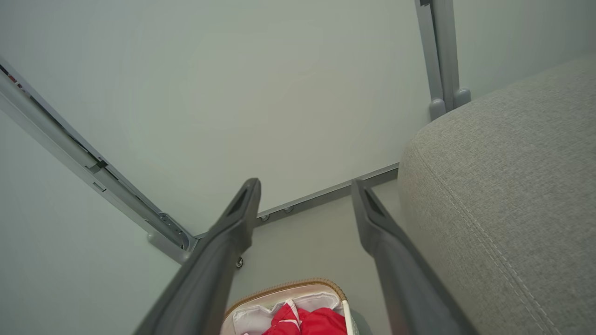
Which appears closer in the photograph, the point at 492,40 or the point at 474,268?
the point at 474,268

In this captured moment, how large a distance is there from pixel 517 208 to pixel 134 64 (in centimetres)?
75.0

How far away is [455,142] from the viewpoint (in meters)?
0.31

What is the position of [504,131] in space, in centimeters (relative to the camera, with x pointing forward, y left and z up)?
(26.7, -25.0, 4.3)

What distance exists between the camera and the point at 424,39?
20.81 inches

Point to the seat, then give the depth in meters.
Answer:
(507, 185), 0.223 meters

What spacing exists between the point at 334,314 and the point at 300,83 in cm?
51.7

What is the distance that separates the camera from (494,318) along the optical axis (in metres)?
0.19

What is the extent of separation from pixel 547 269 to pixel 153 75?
2.455 feet

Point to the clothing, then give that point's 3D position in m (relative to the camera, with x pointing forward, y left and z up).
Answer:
(309, 323), at (0.433, -0.024, -0.302)

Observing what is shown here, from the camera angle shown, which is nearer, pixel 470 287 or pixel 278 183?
pixel 470 287

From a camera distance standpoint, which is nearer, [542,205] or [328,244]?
[542,205]

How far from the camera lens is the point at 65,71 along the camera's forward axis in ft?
1.79

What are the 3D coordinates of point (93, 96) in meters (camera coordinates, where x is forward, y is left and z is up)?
(0.584, 0.542, 0.188)

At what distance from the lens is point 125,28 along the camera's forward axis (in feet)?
1.64

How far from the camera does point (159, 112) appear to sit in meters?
0.62

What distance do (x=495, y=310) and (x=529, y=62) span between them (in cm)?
67.3

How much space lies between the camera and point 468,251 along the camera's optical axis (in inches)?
8.98

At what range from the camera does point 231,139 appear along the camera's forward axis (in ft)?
2.19
